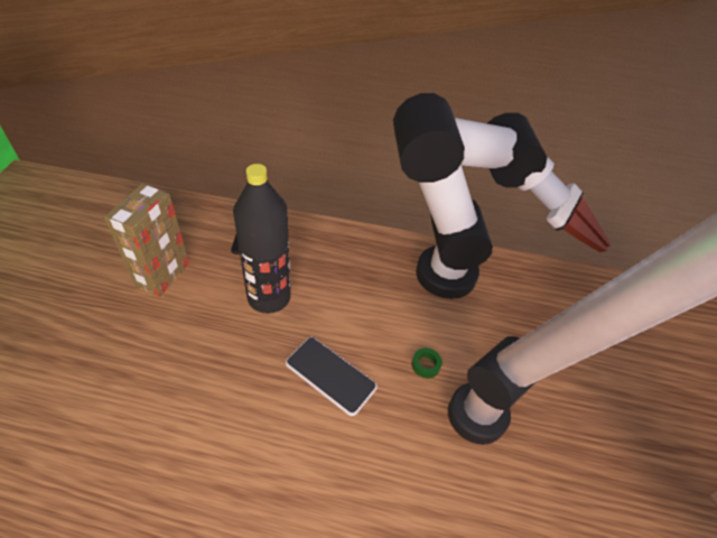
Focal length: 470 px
Let me know the depth of the bottle @ column 263, row 242. Use inches.
=> 29.7
How far back from the lens is the box @ column 149, row 239, in inches?
=> 31.9
What is the depth separation between the spot at column 340, row 401 and the spot at column 27, row 174, the farther of the two, in inches?
=> 12.4
The bottle @ column 263, row 242 is how far from the spot at column 666, row 225, in inches?
=> 81.9
